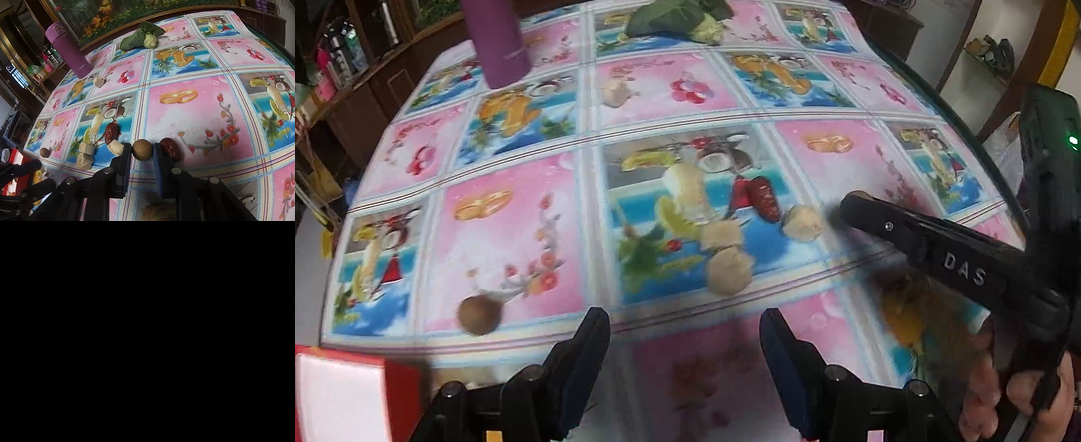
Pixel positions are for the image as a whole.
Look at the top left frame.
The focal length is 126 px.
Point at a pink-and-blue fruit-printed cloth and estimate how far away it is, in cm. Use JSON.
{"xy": [183, 113], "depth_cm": 14.6}
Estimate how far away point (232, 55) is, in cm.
17.1
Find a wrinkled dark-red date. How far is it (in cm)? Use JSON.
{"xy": [170, 149], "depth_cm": 11.6}
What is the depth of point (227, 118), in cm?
11.8
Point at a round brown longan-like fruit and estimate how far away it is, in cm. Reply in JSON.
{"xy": [142, 149], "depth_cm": 11.5}
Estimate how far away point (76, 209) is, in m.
0.05
